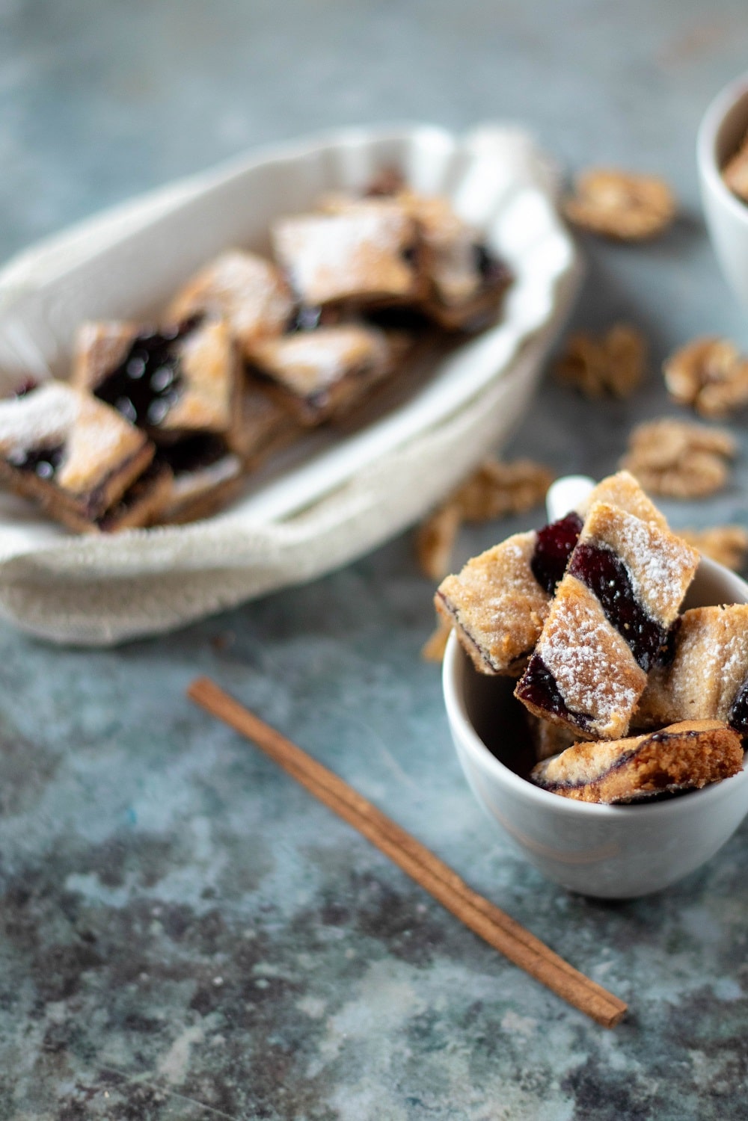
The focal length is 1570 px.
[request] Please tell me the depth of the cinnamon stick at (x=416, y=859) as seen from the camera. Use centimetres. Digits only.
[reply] 38.7
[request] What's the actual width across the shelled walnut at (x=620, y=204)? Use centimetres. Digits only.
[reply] 2.4
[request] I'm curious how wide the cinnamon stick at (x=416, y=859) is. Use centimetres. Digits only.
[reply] 0.8
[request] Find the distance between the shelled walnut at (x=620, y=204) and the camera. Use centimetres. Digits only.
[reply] 56.1
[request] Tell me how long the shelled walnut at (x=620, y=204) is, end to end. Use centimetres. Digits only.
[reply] 3.9
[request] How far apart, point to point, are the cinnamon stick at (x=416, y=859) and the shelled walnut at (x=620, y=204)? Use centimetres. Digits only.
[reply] 27.7
